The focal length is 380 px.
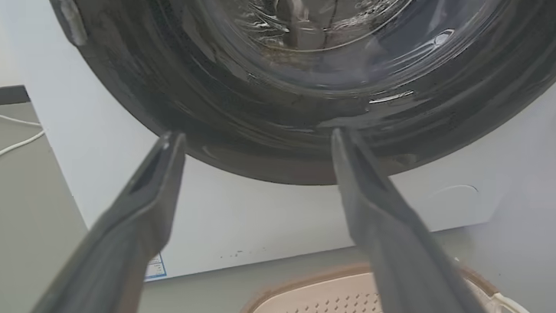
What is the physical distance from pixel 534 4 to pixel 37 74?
0.452 m

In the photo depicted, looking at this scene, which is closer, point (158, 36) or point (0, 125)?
point (158, 36)

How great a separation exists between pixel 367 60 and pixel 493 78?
12.9 cm

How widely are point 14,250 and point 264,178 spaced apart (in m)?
0.499

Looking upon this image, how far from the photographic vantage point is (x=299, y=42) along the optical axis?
405 mm

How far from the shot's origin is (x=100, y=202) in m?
0.425

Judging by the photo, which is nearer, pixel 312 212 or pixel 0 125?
pixel 312 212

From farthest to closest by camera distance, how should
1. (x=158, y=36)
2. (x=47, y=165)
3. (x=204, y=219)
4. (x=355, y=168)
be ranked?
(x=47, y=165), (x=204, y=219), (x=158, y=36), (x=355, y=168)

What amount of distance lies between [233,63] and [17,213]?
0.587 meters

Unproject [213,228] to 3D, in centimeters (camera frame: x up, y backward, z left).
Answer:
(-9.6, -51.9, 8.7)

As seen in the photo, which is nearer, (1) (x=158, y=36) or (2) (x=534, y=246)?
(1) (x=158, y=36)

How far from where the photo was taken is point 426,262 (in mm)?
68

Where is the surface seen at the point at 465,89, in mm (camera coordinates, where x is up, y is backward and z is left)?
(70, -392, -197)

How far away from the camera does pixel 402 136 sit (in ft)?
1.377

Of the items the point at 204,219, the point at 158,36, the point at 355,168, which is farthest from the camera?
the point at 204,219

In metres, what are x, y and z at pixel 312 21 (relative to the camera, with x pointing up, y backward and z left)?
(0.147, -0.395, -0.038)

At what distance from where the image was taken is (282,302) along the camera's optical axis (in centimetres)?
44.8

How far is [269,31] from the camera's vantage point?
38.8 cm

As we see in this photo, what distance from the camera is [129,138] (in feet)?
1.241

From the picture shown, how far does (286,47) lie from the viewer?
40.1cm

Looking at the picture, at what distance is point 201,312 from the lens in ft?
1.830

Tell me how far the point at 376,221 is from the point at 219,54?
0.305m

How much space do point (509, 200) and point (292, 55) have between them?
53.6 cm
